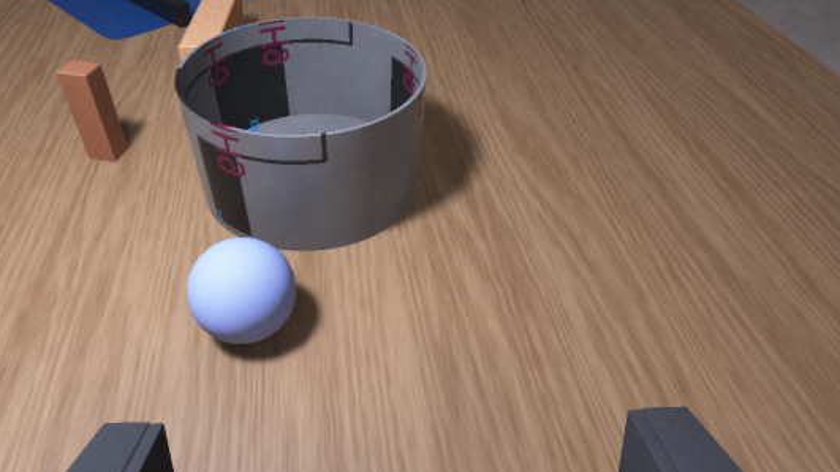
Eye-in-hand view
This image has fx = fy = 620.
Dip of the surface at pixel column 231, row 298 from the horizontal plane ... 51 degrees
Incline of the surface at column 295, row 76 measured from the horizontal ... 89 degrees
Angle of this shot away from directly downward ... 48 degrees
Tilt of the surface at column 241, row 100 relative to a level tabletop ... 89 degrees
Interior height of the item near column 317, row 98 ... 5.5 cm
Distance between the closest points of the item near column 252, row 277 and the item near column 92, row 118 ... 11.9 cm
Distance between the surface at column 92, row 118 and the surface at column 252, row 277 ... 15.4 cm
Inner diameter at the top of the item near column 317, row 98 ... 10.7 cm
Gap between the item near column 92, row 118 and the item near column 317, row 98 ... 4.9 cm
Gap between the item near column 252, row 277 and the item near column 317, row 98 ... 2.3 cm
